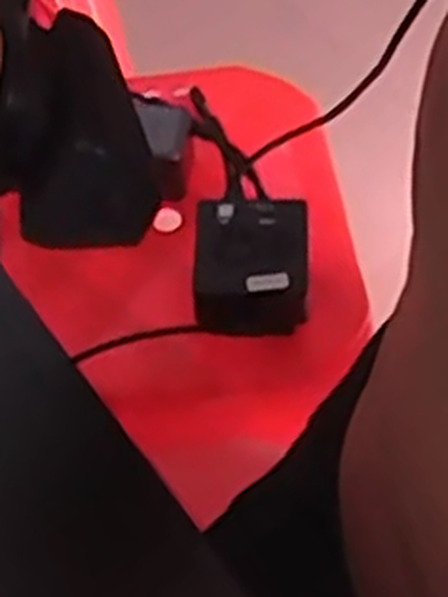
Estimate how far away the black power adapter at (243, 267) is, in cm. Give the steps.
Endpoints: (250, 199), (250, 336)
Real size ~ 8.8 cm
Size in the image = 336 - 199 = 137 px
Focal length ~ 1110 px
Distance from the camera = focal length * real size / size in the image = 1110 * 8.8 / 137 = 71.3 cm
